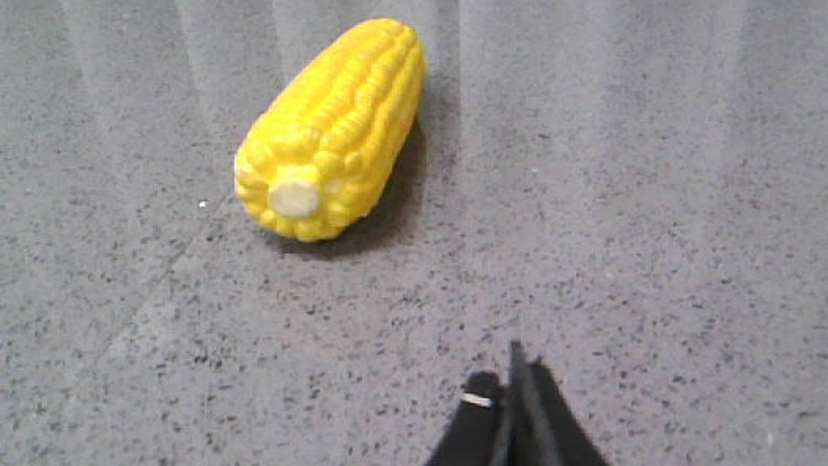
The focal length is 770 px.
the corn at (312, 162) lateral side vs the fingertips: Left.
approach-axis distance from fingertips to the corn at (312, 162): 6 in.
